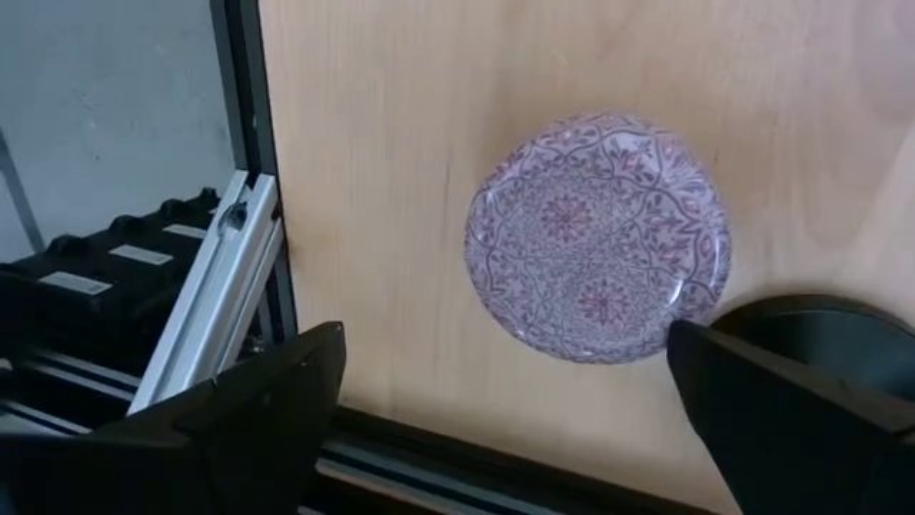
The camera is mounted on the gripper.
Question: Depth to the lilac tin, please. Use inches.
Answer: 4.1

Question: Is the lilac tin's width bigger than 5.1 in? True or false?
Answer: false

